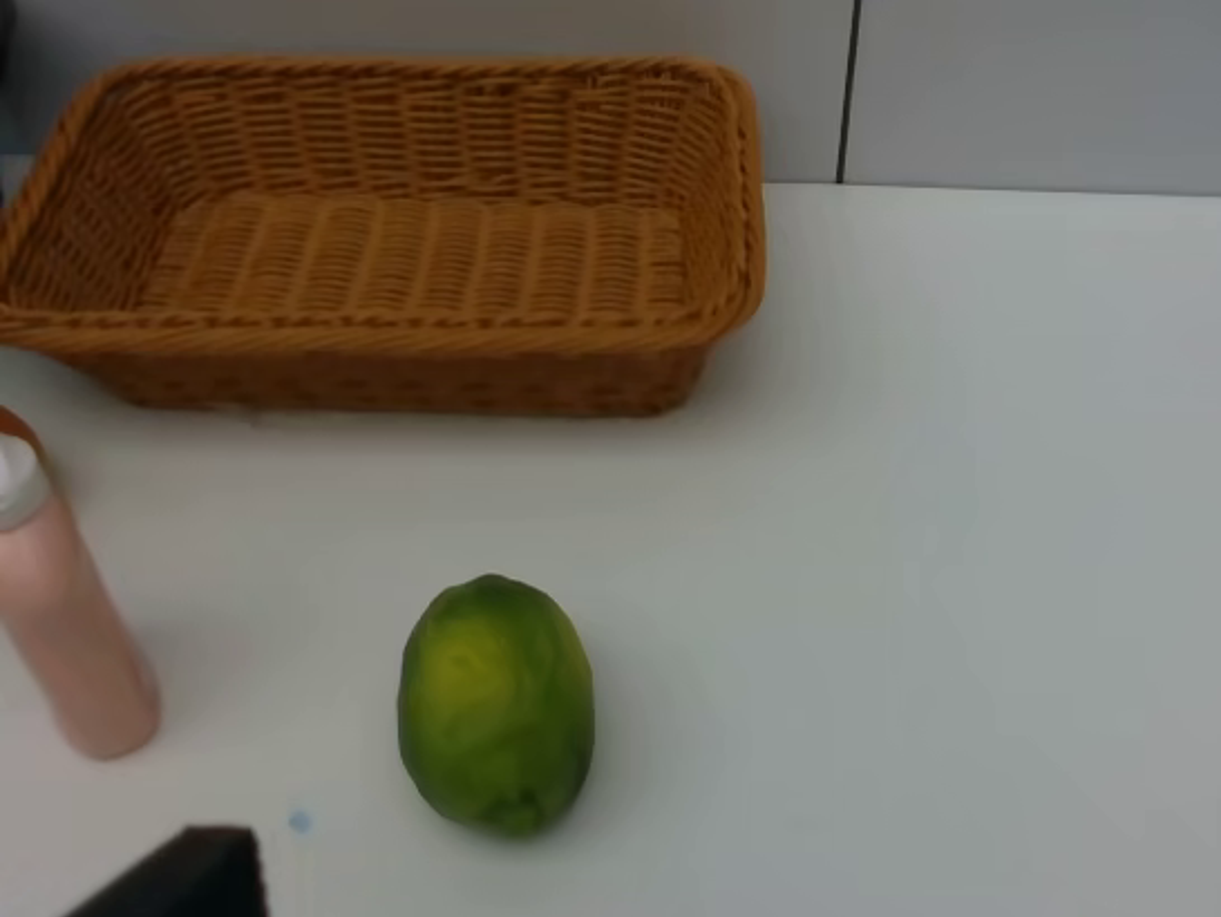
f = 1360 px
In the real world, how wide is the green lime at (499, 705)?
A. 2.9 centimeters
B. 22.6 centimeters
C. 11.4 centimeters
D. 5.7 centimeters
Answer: D. 5.7 centimeters
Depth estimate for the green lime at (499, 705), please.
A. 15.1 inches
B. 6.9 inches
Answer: A. 15.1 inches
